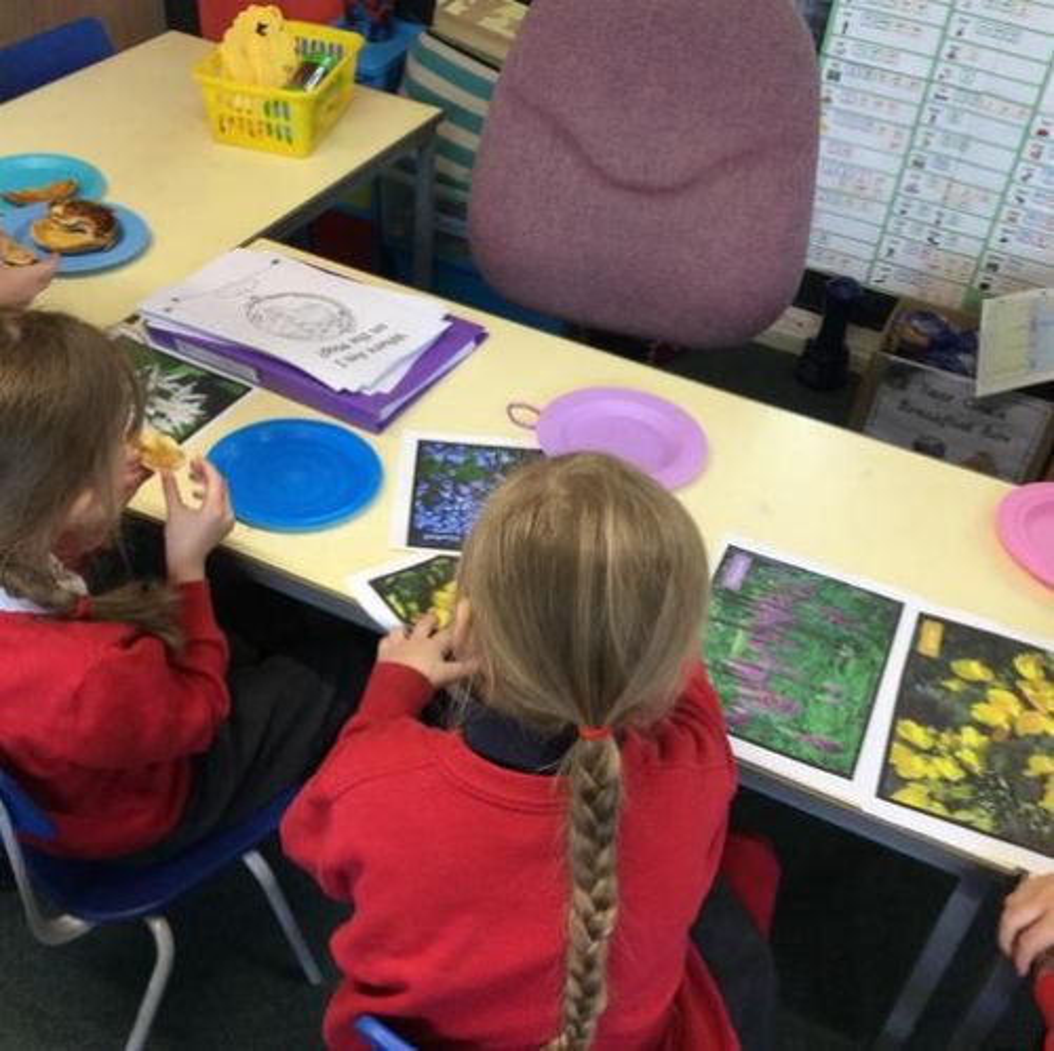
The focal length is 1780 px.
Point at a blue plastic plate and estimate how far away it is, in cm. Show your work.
Pixel: (296, 474)
Edges: (209, 458), (380, 479)
Size in pixels = sqrt((380 - 209)^2 + (479 - 458)^2) = 172 px
Actual size ≈ 15.8 cm
Distance = focal length * actual size / size in pixels = 1780 * 15.8 / 172 = 163.5 cm
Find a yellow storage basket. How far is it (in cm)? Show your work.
Pixel: (281, 104)
Edges: (209, 127), (357, 60)
Size in pixels = sqrt((357 - 209)^2 + (127 - 60)^2) = 162 px
Actual size ≈ 19.2 cm
Distance = focal length * actual size / size in pixels = 1780 * 19.2 / 162 = 211.0 cm
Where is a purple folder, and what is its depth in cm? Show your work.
Pixel: (308, 386)
Edges: (152, 340), (464, 357)
Size in pixels = sqrt((464 - 152)^2 + (357 - 340)^2) = 312 px
Actual size ≈ 30.3 cm
Distance = focal length * actual size / size in pixels = 1780 * 30.3 / 312 = 172.9 cm
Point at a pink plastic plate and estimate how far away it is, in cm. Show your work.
Pixel: (625, 432)
Edges: (542, 411), (705, 451)
Size in pixels = sqrt((705 - 542)^2 + (451 - 411)^2) = 168 px
Actual size ≈ 16.2 cm
Distance = focal length * actual size / size in pixels = 1780 * 16.2 / 168 = 171.6 cm
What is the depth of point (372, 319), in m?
1.803
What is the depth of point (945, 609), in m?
1.566
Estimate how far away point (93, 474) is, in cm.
143.7
